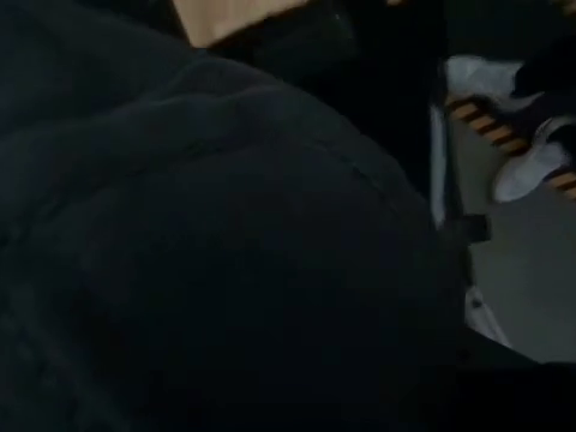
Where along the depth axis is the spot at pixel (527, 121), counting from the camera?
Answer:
I'd say 41.9in.
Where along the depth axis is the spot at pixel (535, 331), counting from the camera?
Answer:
I'd say 43.5in.
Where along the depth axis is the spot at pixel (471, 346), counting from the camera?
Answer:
I'd say 2.5in.
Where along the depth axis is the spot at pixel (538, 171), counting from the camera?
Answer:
I'd say 40.9in.
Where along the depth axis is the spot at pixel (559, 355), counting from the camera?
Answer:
I'd say 43.5in.
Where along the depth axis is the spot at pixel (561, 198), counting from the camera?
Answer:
I'd say 43.9in.
